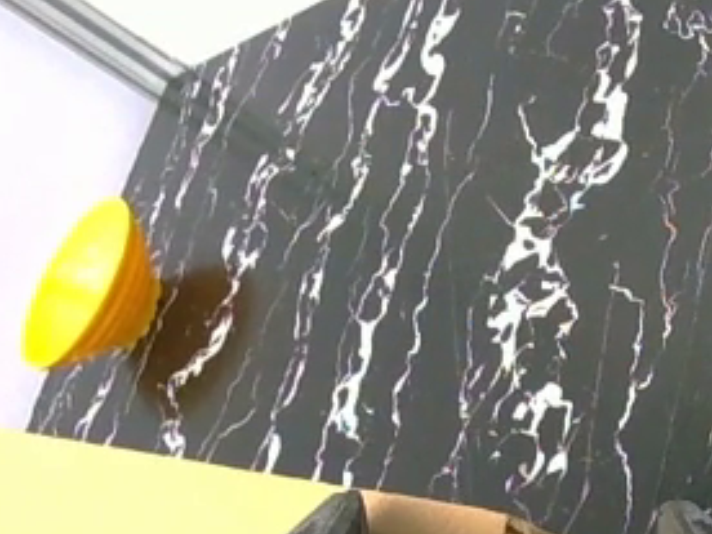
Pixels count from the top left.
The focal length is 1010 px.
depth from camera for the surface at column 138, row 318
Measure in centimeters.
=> Roughly 70 cm
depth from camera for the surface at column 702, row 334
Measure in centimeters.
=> Roughly 34 cm
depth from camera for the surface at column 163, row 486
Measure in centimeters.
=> Roughly 20 cm
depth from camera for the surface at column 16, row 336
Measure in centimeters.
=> Roughly 84 cm
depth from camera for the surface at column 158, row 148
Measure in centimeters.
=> Roughly 86 cm
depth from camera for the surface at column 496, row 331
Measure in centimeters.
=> Roughly 43 cm
